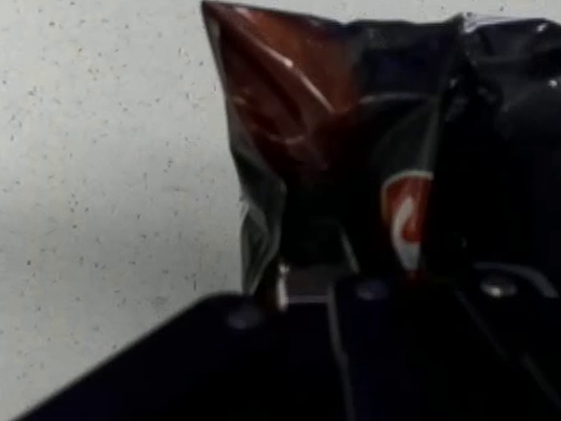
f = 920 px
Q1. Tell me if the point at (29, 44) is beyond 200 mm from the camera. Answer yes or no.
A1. Yes.

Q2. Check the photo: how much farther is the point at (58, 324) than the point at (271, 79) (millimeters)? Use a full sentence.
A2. The depth gap between the point at (271, 79) and the farther point at (58, 324) is 379 mm.

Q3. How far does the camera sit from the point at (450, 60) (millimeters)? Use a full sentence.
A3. In this image, the depth of the point at (450, 60) is roughly 167 mm.

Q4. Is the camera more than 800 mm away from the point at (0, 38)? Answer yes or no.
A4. No.

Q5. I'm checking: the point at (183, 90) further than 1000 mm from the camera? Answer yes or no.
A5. No.

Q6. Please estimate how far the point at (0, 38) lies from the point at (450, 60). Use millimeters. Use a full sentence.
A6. The point at (0, 38) and the point at (450, 60) sit about 380 mm from each other.

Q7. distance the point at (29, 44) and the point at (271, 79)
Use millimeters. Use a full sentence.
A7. From the point at (29, 44) to the point at (271, 79) it is 367 mm.

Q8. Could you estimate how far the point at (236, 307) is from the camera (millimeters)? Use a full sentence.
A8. In this image, the depth of the point at (236, 307) is roughly 122 mm.

